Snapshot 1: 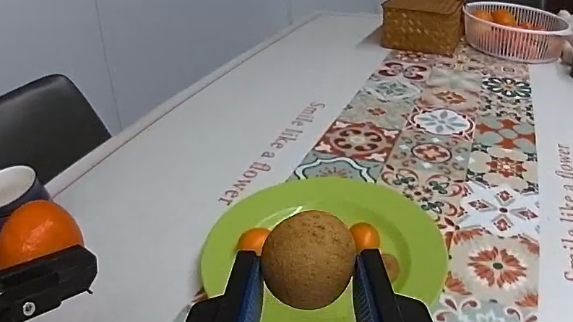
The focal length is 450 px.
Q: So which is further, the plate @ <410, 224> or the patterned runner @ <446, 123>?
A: patterned runner
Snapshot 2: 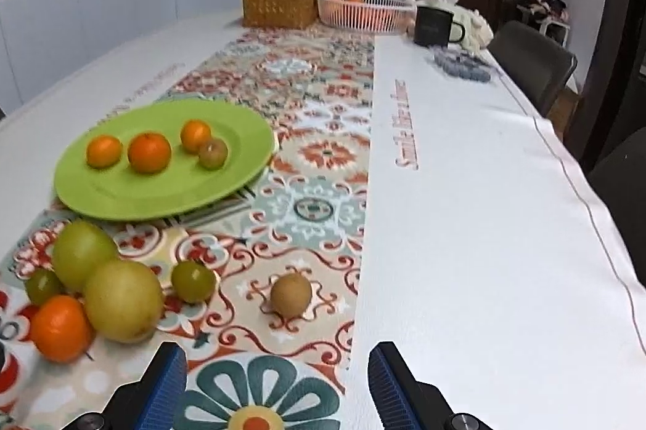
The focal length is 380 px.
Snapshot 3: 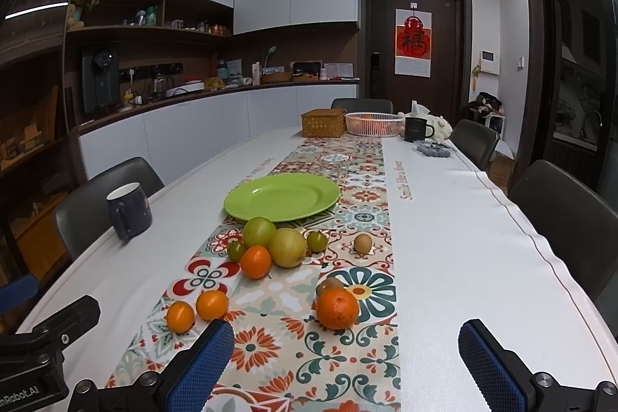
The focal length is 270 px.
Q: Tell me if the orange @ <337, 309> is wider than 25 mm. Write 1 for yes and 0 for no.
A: 1
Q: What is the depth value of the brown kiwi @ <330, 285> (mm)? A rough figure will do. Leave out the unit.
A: 285
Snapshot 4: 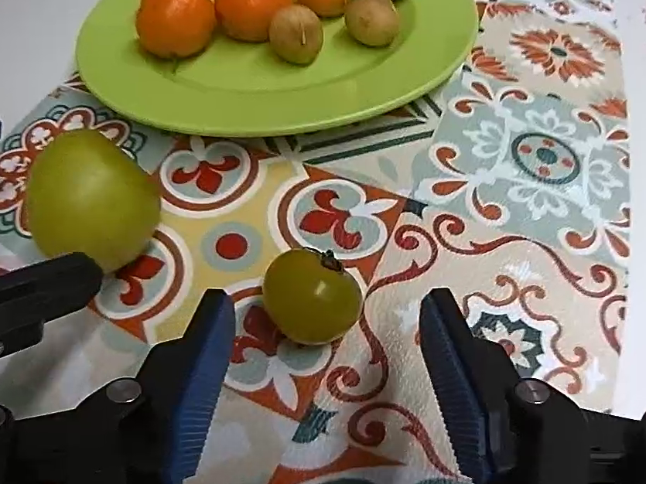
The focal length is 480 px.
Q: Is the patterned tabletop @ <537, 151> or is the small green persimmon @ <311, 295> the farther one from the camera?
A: patterned tabletop
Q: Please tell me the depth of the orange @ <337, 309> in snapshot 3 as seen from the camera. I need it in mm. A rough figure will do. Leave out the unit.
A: 247
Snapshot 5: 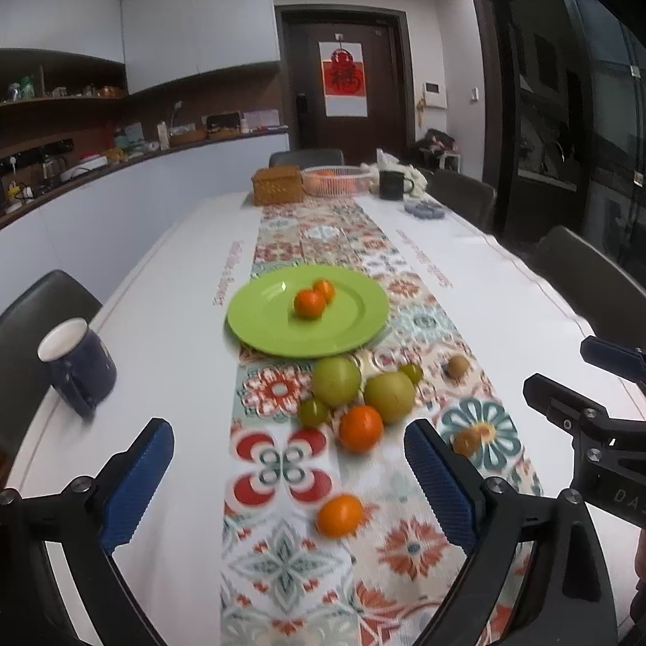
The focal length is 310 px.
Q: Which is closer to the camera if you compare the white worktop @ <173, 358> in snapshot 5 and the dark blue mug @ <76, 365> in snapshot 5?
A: dark blue mug
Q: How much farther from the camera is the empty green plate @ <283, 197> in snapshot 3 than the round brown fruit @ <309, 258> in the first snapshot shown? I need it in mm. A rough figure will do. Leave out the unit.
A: 413
